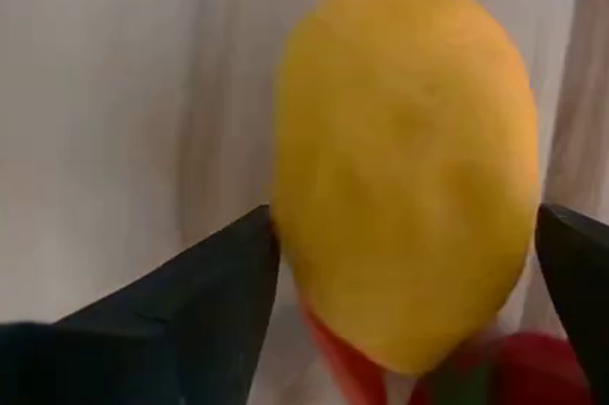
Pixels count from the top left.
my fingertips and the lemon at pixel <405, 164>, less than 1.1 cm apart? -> no
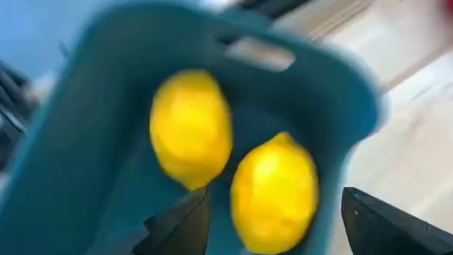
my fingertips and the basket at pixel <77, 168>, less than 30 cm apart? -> yes
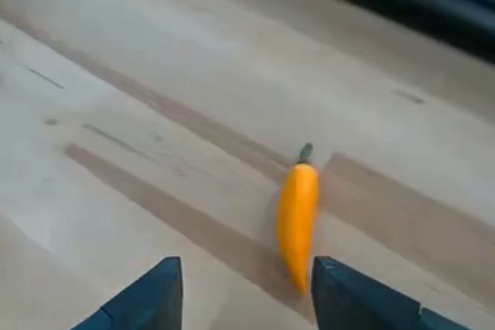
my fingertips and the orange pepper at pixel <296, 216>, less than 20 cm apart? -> yes
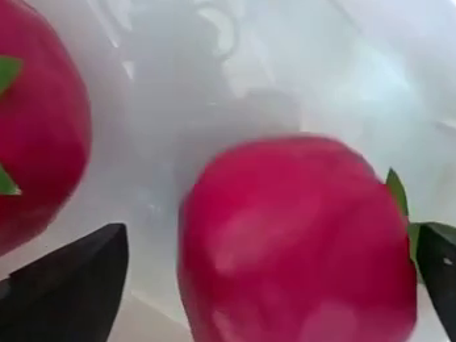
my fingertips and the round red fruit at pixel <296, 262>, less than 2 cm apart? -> yes
